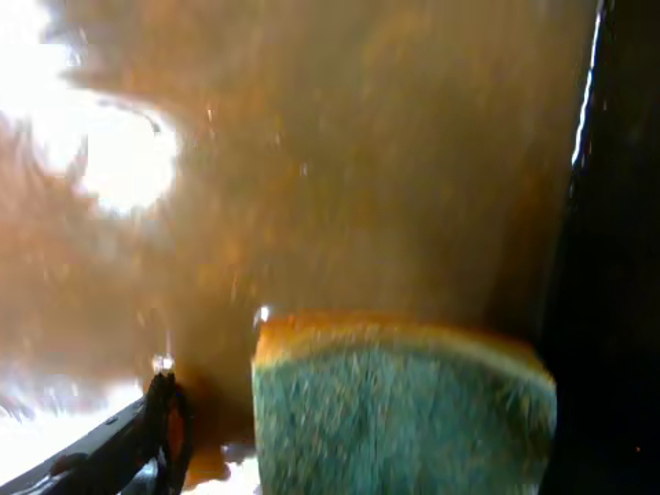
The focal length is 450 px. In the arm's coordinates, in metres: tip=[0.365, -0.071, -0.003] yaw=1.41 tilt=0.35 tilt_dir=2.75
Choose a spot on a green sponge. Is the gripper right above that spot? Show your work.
Green sponge: pixel (400, 406)
Going straight down, the gripper lands at: (349, 406)
Gap right in the image ≈ 0.008 m
Gap up in the image ≈ 0.005 m
Image right, in the arm's axes = (cos(yaw), sin(yaw)) = (cos(1.41), sin(1.41)) = (0.160, 0.987)
Image up, in the arm's axes = (-sin(yaw), cos(yaw)) = (-0.987, 0.160)
Move = gap right × image right + gap up × image up = 0.008 × (0.160, 0.987) + 0.005 × (-0.987, 0.160) = (-0.004, 0.009) m
New position = tip + move = (0.365, -0.071) + (-0.004, 0.009) = (0.361, -0.062) m
Length of the move = √((-0.004)² + 0.009²) = 0.010 m
Lined up (within 0.02 m)? 0.010 < 0.02, so yes
